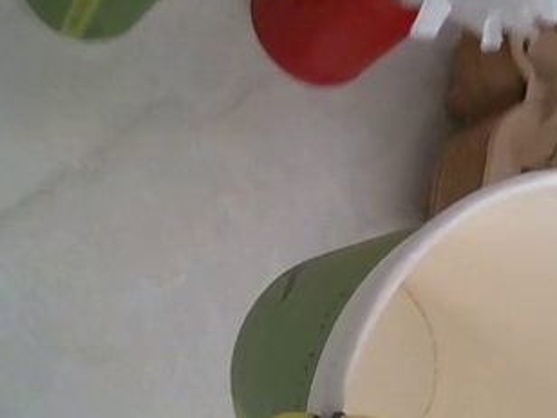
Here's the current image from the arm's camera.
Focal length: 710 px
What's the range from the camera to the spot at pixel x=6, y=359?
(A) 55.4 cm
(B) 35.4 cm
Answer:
(B) 35.4 cm
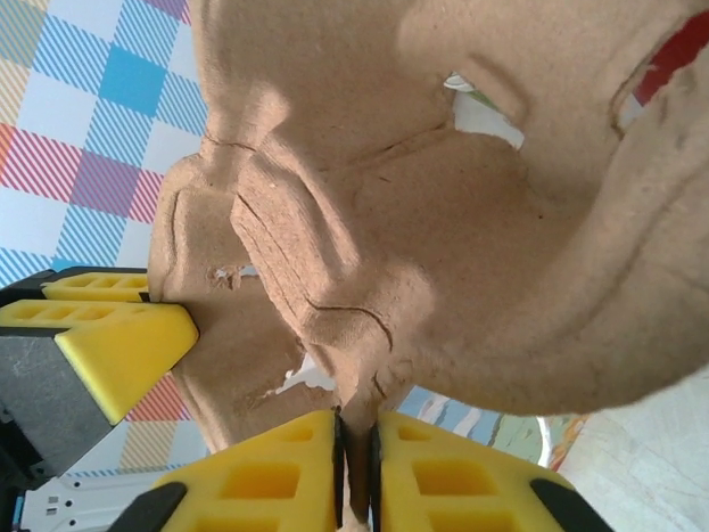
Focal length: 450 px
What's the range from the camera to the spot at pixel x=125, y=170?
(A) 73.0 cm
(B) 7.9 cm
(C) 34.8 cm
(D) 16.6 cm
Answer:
(A) 73.0 cm
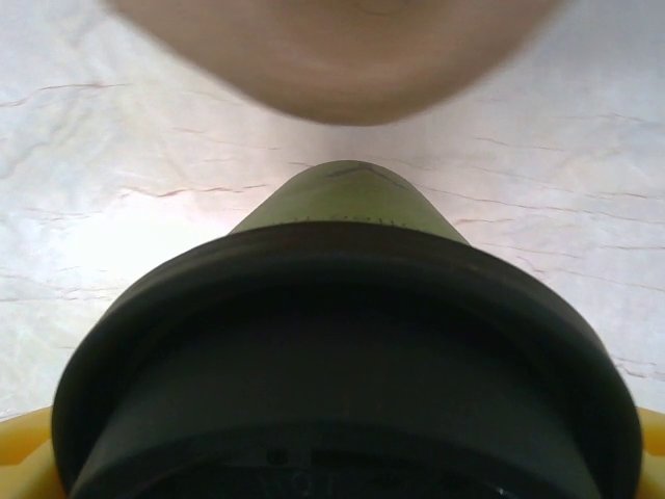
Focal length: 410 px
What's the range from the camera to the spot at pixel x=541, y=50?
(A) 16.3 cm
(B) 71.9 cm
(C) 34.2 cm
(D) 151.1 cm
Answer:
(A) 16.3 cm
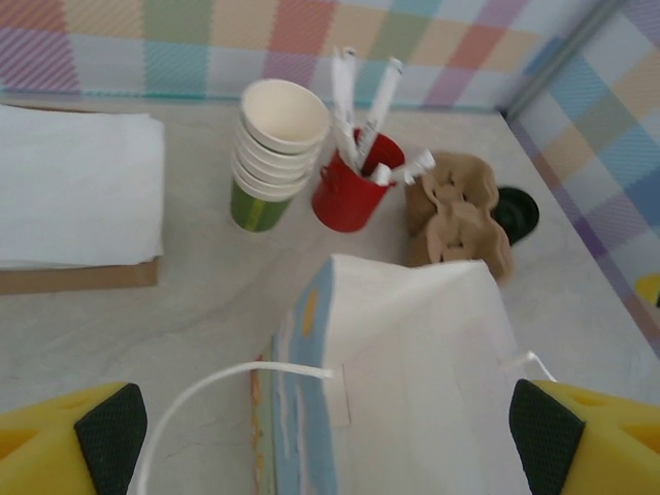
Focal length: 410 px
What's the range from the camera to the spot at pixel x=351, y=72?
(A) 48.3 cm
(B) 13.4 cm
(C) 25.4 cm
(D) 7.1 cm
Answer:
(A) 48.3 cm
